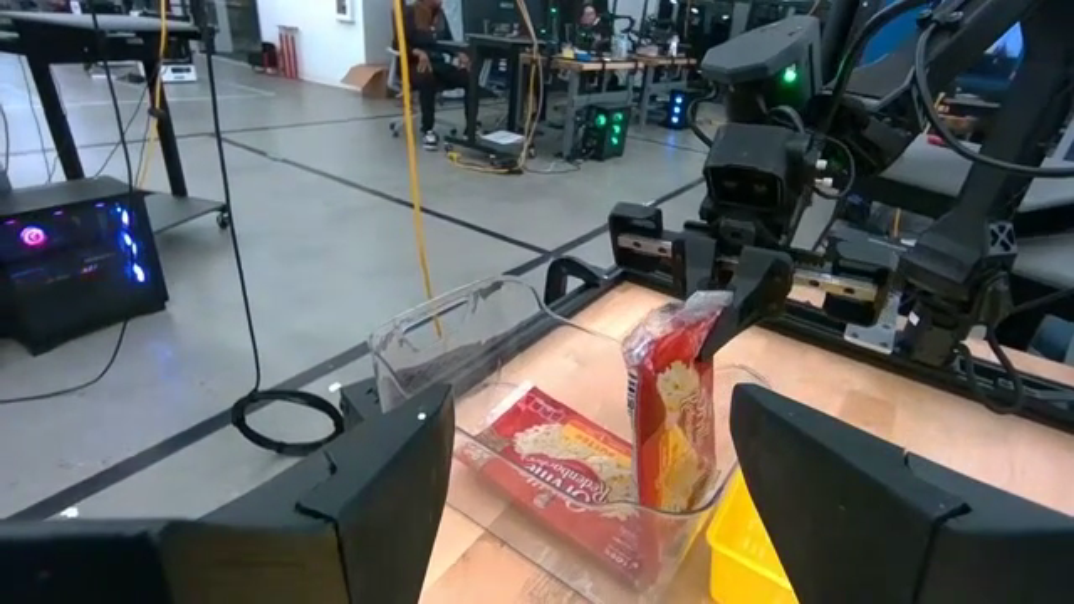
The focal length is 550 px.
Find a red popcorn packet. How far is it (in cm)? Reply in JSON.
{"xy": [668, 388], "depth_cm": 30.1}
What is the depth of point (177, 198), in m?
2.96
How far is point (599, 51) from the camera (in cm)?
502.2
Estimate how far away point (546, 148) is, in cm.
516.0
